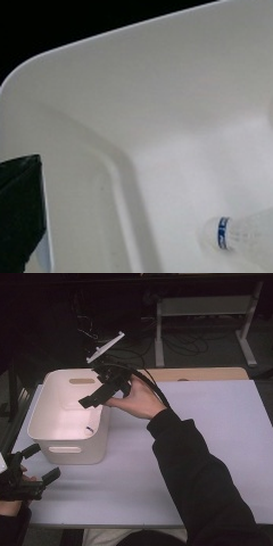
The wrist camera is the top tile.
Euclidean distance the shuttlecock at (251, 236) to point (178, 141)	11.5 cm
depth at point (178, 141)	34.1 cm
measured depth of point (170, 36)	25.1 cm
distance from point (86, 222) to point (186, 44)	16.8 cm
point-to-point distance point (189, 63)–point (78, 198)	14.7 cm
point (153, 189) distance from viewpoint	32.9 cm
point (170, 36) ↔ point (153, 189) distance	14.8 cm
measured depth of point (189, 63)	27.6 cm
